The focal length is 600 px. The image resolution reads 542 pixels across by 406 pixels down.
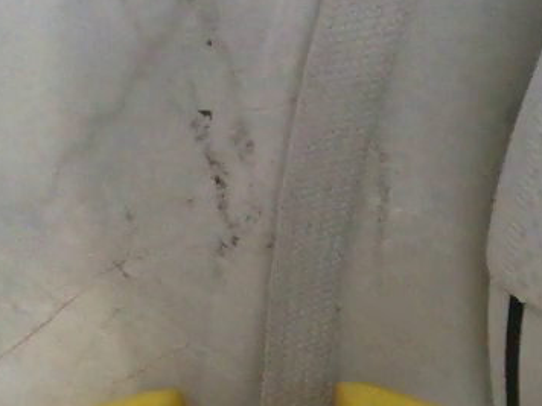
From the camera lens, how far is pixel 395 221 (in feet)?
0.303

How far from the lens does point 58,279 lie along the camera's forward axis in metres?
0.086

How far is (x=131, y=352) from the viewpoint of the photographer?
0.295ft

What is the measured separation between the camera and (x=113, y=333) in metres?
0.089

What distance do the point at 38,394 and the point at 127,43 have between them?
5.4cm

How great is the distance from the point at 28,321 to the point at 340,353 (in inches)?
1.88

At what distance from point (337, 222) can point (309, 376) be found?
0.025 metres

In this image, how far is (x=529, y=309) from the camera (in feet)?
0.269

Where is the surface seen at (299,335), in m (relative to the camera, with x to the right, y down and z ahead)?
(0.004, 0.021, 0.094)

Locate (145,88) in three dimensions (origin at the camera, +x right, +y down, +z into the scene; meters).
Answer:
(-0.018, -0.016, 0.083)

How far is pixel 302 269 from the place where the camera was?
92mm

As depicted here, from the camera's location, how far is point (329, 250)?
3.60 inches

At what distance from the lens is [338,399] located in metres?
0.087

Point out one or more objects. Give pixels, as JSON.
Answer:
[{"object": "flat whitish-grey lace", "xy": [332, 218]}]

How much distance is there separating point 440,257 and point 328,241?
18mm
